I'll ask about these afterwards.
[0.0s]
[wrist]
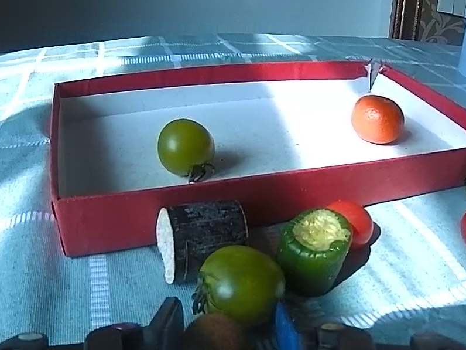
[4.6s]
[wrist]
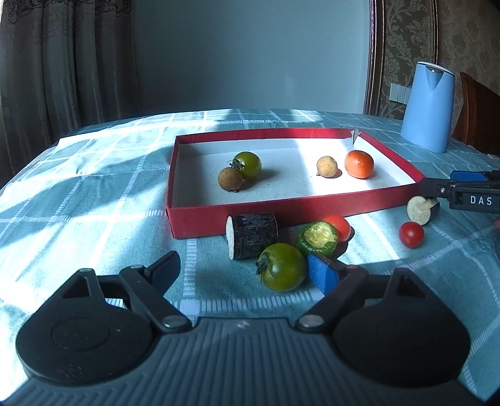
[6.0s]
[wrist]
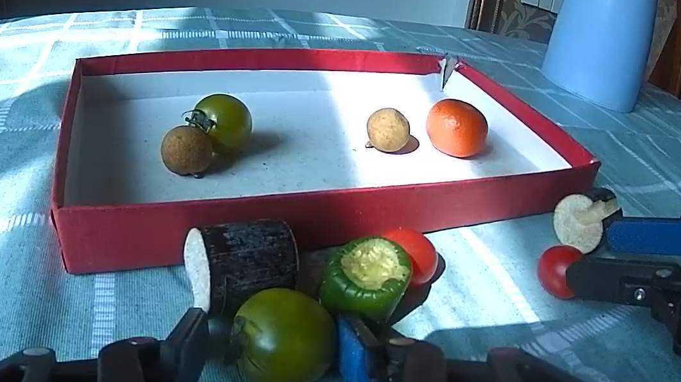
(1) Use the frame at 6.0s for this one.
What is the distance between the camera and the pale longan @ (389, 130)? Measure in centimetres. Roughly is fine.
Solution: 29
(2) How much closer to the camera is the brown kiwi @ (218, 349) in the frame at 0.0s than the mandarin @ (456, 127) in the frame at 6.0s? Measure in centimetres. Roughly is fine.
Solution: 16
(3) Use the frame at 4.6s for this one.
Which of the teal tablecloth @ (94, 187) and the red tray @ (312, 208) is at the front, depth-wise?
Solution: red tray
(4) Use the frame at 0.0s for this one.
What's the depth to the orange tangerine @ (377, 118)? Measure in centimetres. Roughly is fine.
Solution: 32
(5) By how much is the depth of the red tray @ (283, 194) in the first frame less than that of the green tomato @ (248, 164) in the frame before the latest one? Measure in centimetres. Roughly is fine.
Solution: 4
